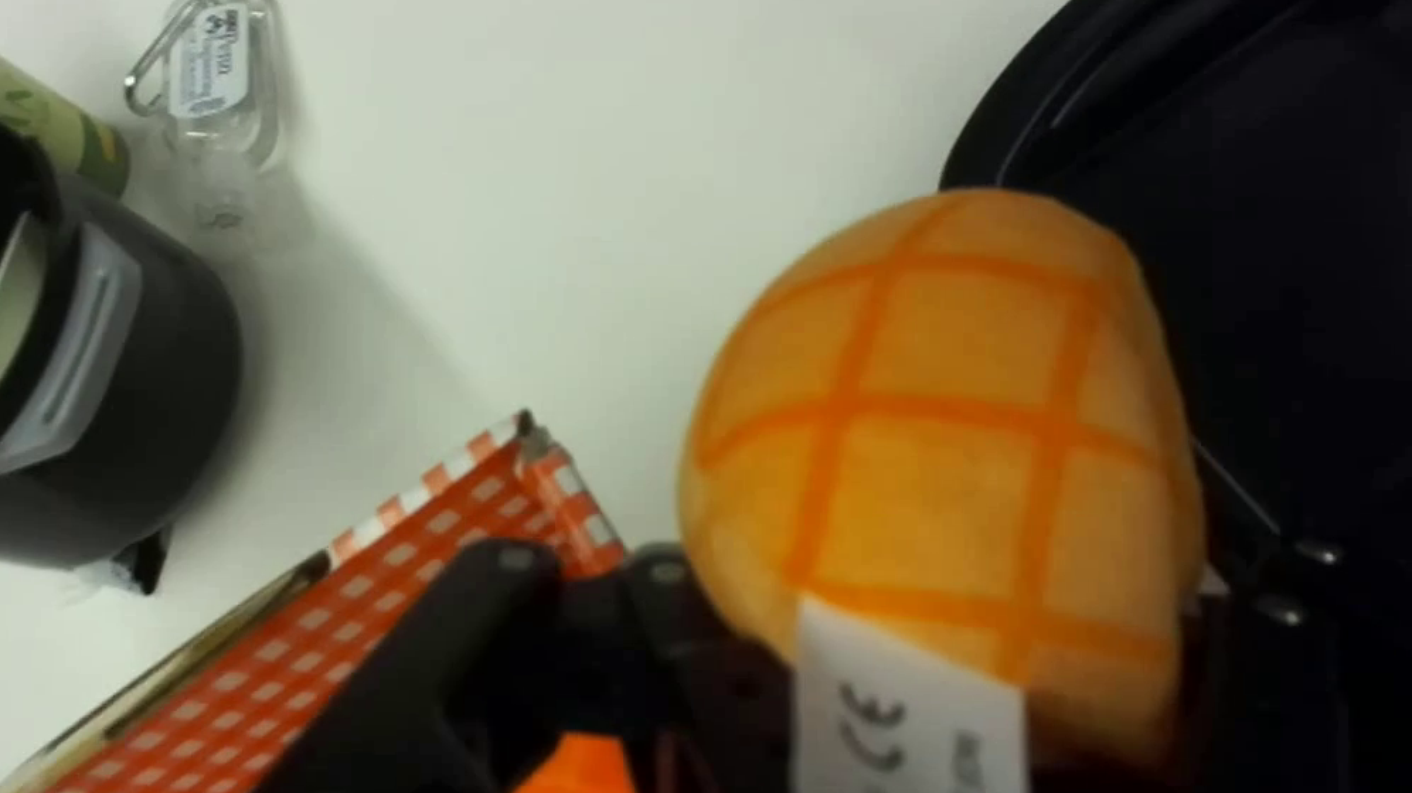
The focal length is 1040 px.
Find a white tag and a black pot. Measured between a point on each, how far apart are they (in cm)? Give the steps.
White tag: at (912, 759), depth ≈ 8.8 cm
Black pot: at (176, 391), depth ≈ 28.8 cm
Difference across the image ≈ 14.8 cm
Depth difference = 28.8 − 8.8 = 20.0 cm
Distance = √(difference across the image² + depth difference²) = √(14.8² + 20.0²) = 24.9 cm
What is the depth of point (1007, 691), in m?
0.092
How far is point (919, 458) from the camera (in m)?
0.103
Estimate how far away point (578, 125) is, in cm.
32.0
